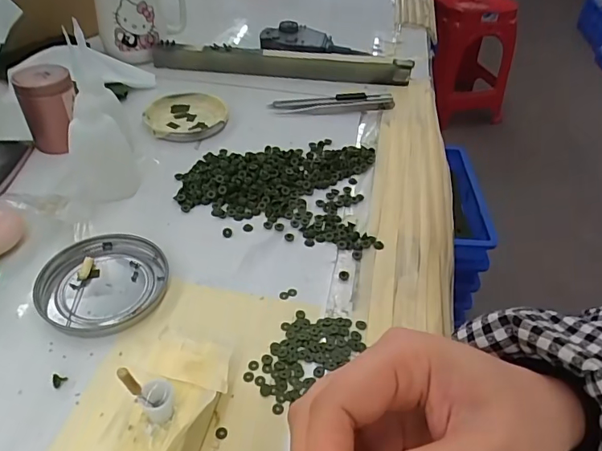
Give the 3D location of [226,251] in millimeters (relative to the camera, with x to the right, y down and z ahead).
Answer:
(-54, 19, 338)

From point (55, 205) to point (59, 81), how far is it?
0.378 feet

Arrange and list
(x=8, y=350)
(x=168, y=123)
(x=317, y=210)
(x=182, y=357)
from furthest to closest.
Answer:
(x=168, y=123) > (x=317, y=210) > (x=8, y=350) > (x=182, y=357)

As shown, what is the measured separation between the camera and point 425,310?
0.989ft

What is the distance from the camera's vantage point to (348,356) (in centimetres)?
27.6

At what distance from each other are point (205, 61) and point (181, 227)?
0.897 ft

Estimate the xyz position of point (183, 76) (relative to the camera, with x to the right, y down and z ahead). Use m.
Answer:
(-0.136, -0.173, 0.544)

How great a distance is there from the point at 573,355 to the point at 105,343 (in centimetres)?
24.1

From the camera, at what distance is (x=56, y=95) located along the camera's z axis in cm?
38.5

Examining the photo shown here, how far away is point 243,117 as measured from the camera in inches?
18.86

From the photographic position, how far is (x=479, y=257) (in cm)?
95.7

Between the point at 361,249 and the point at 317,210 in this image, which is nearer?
the point at 361,249

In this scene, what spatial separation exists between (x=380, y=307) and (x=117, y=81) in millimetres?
370

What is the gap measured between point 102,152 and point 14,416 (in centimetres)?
18.8

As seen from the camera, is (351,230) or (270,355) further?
(351,230)

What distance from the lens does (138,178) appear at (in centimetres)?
37.5

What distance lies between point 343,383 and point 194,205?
0.229 meters

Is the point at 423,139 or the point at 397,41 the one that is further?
the point at 397,41

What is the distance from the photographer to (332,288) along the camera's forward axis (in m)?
0.313

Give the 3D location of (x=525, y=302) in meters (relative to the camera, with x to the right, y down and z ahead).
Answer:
(0.863, 0.296, 1.822)

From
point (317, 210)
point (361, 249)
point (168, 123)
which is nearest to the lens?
point (361, 249)

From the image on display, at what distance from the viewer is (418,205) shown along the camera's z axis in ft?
1.247

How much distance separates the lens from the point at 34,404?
0.246m
